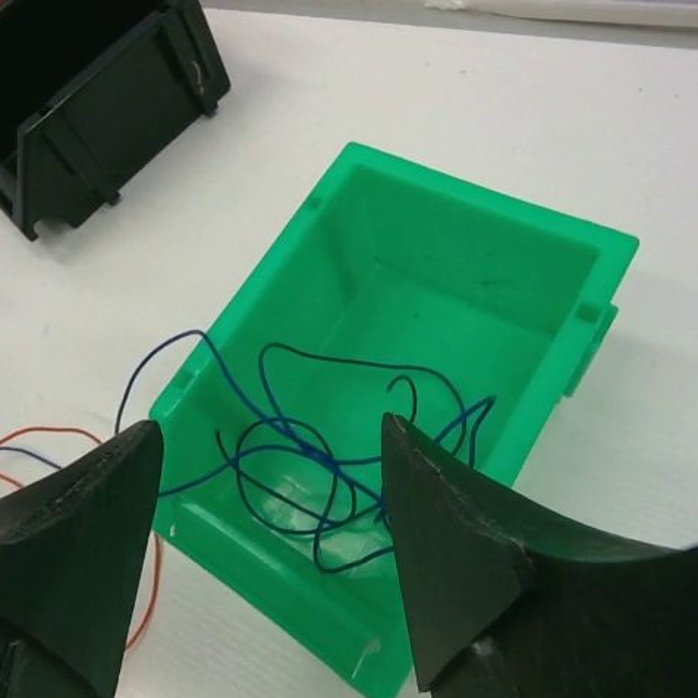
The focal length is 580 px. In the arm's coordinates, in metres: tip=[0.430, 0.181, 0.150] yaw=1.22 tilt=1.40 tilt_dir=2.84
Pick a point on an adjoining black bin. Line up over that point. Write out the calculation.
Adjoining black bin: at (63, 96)
Going straight down, the gripper lands at: (346, 535)
Error right in the picture ≈ -0.127 m
Error up in the picture ≈ 0.217 m
Picture right, in the arm's axes = (cos(yaw), sin(yaw)) = (cos(1.22), sin(1.22)) = (0.344, 0.939)
Picture up, in the arm's axes = (-sin(yaw), cos(yaw)) = (-0.939, 0.344)
Move = error right * picture right + error up * picture up = -0.127 * (0.344, 0.939) + 0.217 * (-0.939, 0.344) = (-0.247, -0.045) m
Target = tip + move = (0.430, 0.181) + (-0.247, -0.045) = (0.183, 0.136) m
Length of the move = sqrt((-0.247)^2 + (-0.045)^2) = 0.251 m
Lined up to begin with (within 0.02 m)? 0.251 >= 0.02, so no
